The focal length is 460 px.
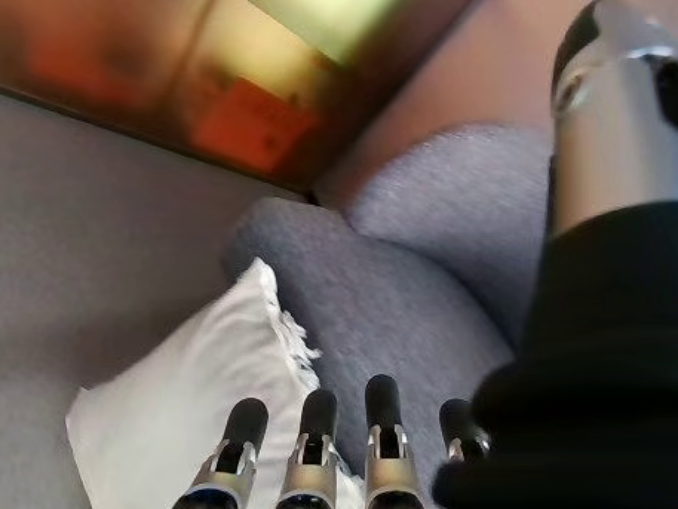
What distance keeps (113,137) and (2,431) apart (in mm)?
757

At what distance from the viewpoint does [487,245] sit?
100.3cm

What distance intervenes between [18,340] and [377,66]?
1.15m

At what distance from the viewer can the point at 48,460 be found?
0.64 m

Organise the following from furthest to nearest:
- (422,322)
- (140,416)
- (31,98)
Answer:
1. (31,98)
2. (422,322)
3. (140,416)

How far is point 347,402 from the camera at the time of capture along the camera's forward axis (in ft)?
1.91

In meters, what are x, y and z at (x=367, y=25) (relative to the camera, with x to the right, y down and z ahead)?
(0.079, -0.611, 1.288)

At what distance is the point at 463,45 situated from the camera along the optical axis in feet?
4.43

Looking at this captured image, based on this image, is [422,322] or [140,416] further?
[422,322]

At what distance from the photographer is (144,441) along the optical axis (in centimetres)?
53.7

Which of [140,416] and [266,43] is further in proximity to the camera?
[266,43]

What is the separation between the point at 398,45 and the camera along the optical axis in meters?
1.37

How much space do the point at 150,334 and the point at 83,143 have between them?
0.51 metres

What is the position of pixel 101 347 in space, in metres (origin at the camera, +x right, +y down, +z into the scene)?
(-0.412, 0.165, 0.800)

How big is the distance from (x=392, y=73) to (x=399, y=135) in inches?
7.16

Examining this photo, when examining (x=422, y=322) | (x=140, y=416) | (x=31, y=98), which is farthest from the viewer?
(x=31, y=98)

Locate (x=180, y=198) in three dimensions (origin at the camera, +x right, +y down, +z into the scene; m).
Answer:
(-0.397, -0.139, 1.182)

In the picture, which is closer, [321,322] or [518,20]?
[321,322]

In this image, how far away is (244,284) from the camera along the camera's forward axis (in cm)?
58.5

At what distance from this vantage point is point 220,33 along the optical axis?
1148 millimetres

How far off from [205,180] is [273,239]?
2.279 feet

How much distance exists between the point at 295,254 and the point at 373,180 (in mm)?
229

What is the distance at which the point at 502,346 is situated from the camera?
0.97 m
